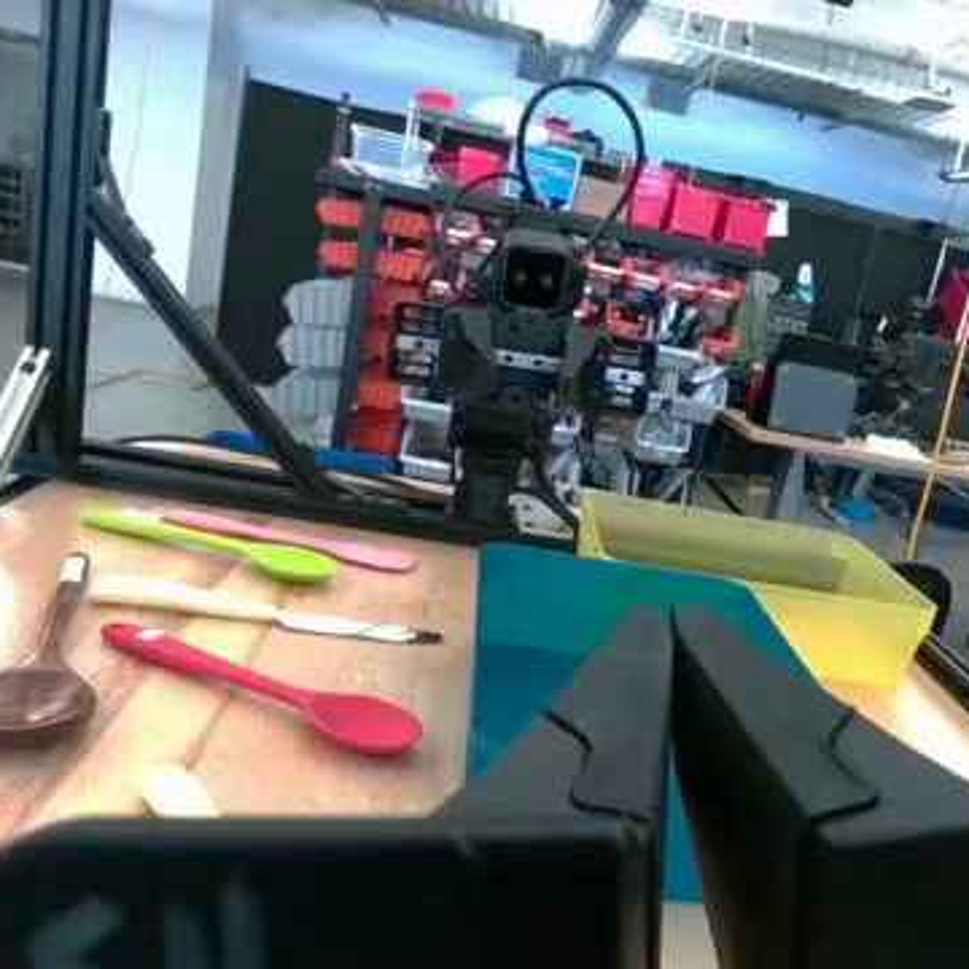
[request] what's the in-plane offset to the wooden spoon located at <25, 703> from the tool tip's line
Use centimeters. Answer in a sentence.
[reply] The planar move that aligns the end effector with the wooden spoon located at <25, 703> is 26 centimetres left and 17 centimetres down.
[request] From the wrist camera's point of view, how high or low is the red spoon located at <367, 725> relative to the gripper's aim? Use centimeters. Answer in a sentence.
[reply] On the wrist cam picture, the red spoon located at <367, 725> is away from where the fingers aim, vertically, by 21 centimetres down.
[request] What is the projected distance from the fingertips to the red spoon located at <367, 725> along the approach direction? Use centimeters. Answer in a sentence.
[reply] The fingertips would draw even with the red spoon located at <367, 725> after a forward move of 27 centimetres.
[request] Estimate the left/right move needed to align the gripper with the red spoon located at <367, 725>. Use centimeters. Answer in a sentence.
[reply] Centering the tool tip on the red spoon located at <367, 725> calls for a sideways translation of 12 centimetres left.
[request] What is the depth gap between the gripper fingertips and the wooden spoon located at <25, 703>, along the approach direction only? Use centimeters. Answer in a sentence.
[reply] Measured along the approach axis, the fingertips are short of the wooden spoon located at <25, 703> by 23 centimetres.
